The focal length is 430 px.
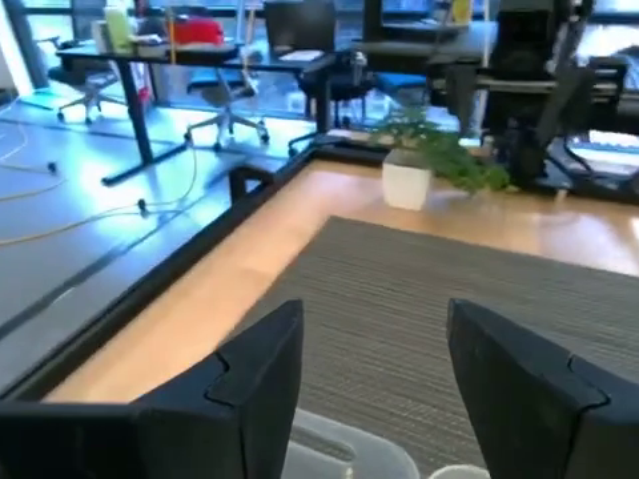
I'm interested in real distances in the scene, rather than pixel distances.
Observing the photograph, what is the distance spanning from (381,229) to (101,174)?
2.721 metres

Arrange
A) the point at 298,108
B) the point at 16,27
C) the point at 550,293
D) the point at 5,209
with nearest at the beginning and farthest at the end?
the point at 550,293 → the point at 5,209 → the point at 298,108 → the point at 16,27

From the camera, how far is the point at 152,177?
2.777 m

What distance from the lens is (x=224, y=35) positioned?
2.246m

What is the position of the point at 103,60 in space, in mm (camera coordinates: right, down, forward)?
(-1128, -934, 2248)

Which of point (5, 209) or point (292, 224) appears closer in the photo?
point (292, 224)

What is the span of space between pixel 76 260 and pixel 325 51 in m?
1.591

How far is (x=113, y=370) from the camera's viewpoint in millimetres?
385

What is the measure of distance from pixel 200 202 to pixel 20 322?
1.098 metres

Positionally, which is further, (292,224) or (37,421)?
(292,224)

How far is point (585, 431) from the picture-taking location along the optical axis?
0.181ft

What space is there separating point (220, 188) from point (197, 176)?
0.257 meters

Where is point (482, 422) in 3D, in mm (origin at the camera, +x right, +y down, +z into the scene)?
(33, 37, 85)

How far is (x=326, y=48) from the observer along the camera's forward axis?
2.213 meters

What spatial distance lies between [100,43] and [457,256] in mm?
2395

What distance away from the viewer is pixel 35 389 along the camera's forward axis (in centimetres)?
35.5

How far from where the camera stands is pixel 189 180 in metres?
2.757

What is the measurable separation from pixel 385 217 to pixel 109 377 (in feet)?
1.294

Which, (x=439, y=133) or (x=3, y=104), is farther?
(x=3, y=104)

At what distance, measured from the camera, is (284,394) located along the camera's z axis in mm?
83

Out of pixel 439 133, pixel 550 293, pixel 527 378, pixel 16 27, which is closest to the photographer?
pixel 527 378

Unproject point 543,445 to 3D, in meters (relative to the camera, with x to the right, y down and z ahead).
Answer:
(0.034, 0.031, 0.064)

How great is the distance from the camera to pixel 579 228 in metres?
0.579
